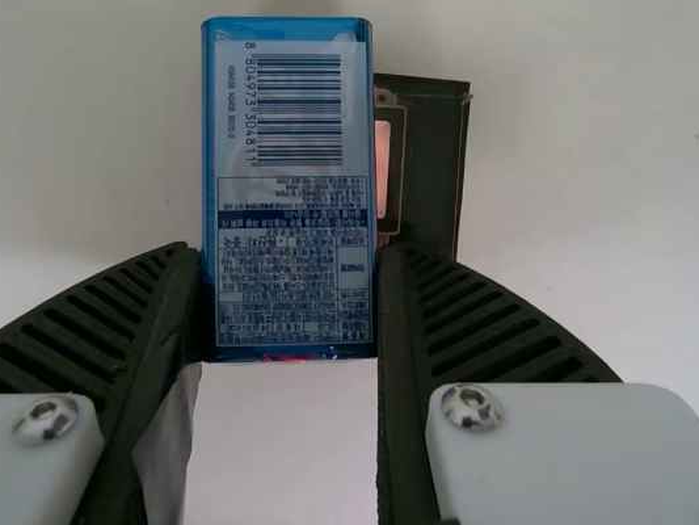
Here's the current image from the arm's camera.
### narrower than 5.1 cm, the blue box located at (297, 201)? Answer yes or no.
yes

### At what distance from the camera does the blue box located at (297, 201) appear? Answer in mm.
~116 mm

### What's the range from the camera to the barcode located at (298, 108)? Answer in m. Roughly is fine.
~0.12 m

